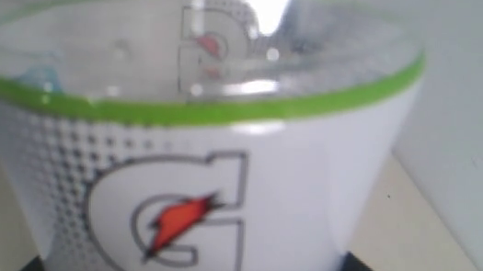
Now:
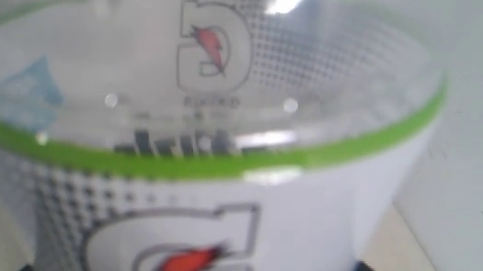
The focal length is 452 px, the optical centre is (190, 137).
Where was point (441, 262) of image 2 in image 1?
out of view
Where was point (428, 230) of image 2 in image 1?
[477, 247]
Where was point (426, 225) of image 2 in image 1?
[475, 242]
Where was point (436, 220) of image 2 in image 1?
out of view
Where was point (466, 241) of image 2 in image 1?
out of view
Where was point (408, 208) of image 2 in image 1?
[454, 225]
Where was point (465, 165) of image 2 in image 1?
out of view
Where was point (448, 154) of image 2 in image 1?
out of view
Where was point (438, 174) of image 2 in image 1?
out of view
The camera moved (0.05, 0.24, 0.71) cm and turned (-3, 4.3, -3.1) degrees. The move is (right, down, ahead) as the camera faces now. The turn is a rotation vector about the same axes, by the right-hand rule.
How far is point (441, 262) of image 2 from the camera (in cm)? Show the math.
Match in image 1: out of view, so can't triangulate
Depth by eye ≈ 27.8 cm
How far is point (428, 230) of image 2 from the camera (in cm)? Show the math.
Match in image 1: (477, 247)
Lens distortion: small
Without the rotation = (477, 247) rotated by (3, -4.3, 3.1) degrees = (423, 232)
Shift in x = 423 − 428 = -5 px, too small to triangulate
Depth by eye ≈ 27.9 cm
